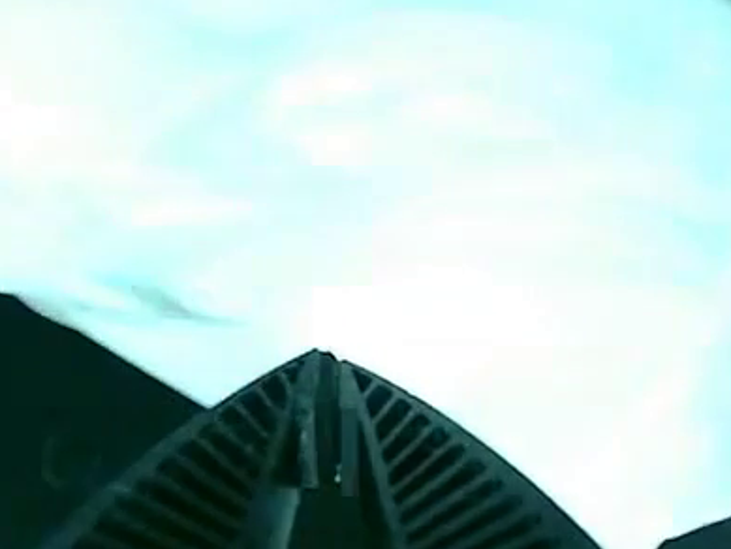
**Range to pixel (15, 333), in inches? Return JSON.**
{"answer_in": 7.6}

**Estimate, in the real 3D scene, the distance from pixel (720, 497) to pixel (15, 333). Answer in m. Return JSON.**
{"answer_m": 0.170}

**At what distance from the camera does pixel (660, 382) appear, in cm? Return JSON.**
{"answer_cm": 19.6}

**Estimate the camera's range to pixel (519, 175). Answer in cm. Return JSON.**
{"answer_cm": 17.6}

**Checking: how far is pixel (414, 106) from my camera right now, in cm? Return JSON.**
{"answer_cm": 17.0}

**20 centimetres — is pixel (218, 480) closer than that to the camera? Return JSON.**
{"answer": true}

